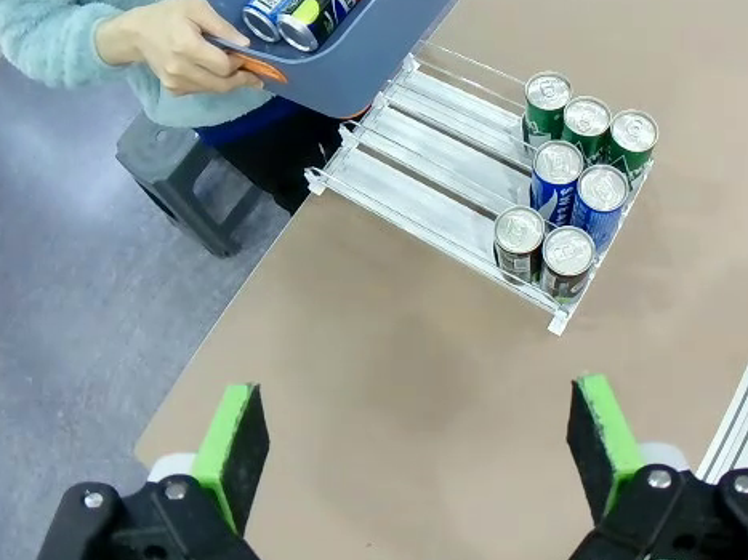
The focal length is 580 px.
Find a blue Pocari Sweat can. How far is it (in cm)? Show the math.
Position in the image: (556, 162)
Endpoints: (531, 180), (576, 185)
Apparent span = √((576 − 531)² + (185 − 180)²) = 45 px
Physical span ≈ 4.7 cm
Distance = focal length × physical span ÷ apparent span = 580 × 4.7 ÷ 45 = 60.6 cm
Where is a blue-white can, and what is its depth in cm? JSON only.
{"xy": [603, 189], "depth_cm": 55.3}
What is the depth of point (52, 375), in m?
1.688
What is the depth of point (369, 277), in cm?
70.6
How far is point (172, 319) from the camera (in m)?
1.716
